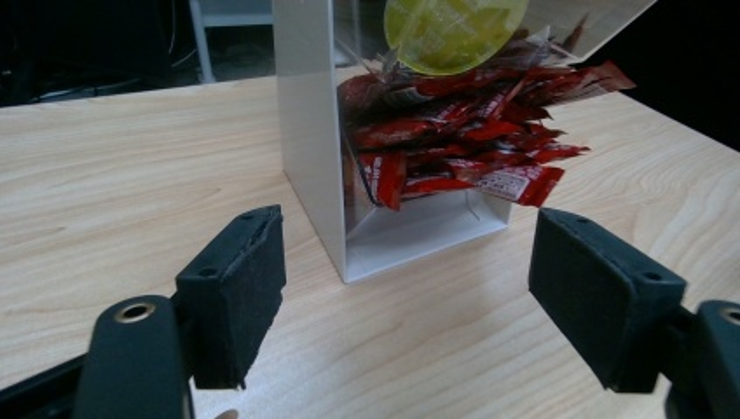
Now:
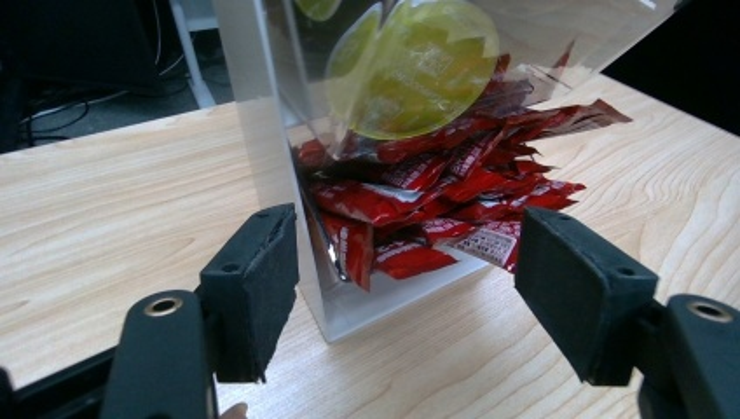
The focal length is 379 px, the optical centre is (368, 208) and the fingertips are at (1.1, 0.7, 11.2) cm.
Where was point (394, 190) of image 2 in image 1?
[429, 117]
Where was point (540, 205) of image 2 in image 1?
[549, 158]
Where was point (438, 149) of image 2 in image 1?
[467, 91]
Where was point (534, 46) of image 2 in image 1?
out of view
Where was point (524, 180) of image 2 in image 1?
[536, 136]
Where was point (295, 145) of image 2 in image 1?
[342, 83]
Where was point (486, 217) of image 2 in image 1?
[502, 161]
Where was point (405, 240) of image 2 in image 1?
[432, 173]
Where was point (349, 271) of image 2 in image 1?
[380, 196]
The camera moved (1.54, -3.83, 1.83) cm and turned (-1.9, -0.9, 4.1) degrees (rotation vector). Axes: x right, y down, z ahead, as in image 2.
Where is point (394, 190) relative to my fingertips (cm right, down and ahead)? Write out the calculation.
Same point in image 1: (429, 117)
Lens distortion: small
With the camera's turn undone = (429, 117) rotated by (1.9, 0.9, -4.1) degrees = (428, 99)
Parallax in y = 99 − 190 = -91 px
Pixels from centre = 99 − 208 = -109 px
Depth = (focal length × move down − pixels from centre × move ahead) / parallax = (379 × (-3.83) − (-109) × 1.83) / (-91) = (-1451.57 − (-199.47)) / (-91) = -1252.1 / (-91) = 13.8 cm
Right of the camera = (x − centre x) × depth / focal length = (394 − 368) × 13.8 / 379 = 0.9 cm
Down from the camera = (y − centre y) × depth / focal length = (190 − 208) × 13.8 / 379 = -0.7 cm
From the fingertips = (right, down, depth) − fingertips = (0.9, -0.7, 13.8) − (1.1, 0.7, 11.2) = (-0.2, -1.4, 2.6) cm
If I closed now, would that point be between the fingertips? no
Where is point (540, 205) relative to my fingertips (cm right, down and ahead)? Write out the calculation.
Same point in image 1: (549, 158)
Lens distortion: small
With the camera's turn undone = (549, 158) rotated by (1.9, 0.9, -4.1) degrees = (553, 132)
Parallax in y = 132 − 205 = -73 px
Pixels from centre = 132 − 208 = -76 px
Depth = (focal length × move down − pixels from centre × move ahead) / parallax = (379 × (-3.83) − (-76) × 1.83) / (-73) = (-1451.57 − (-139.08)) / (-73) = -1312.49 / (-73) = 18.0 cm
Right of the camera = (x − centre x) × depth / focal length = (540 − 368) × 18.0 / 379 = 8.2 cm
Down from the camera = (y − centre y) × depth / focal length = (205 − 208) × 18.0 / 379 = -0.1 cm
From the fingertips = (right, down, depth) − fingertips = (8.2, -0.1, 18.0) − (1.1, 0.7, 11.2) = (7.1, -0.8, 6.8) cm
If I closed now, would that point be between the fingertips? no
